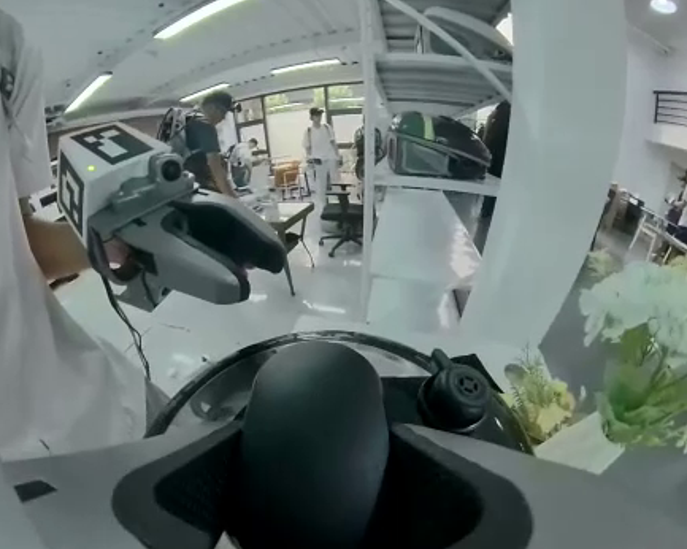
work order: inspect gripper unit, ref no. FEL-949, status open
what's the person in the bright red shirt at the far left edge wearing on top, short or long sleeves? the shirt is white, not red, and it's short-sleeved
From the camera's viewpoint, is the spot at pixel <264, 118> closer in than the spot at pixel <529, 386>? no
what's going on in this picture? a wide-angle view of a bright indoor workspace with a rounded black object up close, a gripper device on the left, flowers on the right, and people and shelves in the background.
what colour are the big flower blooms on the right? white, slightly greenish
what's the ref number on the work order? the ref number is FEL-949.
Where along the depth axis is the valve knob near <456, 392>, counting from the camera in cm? ~11.7 centimeters
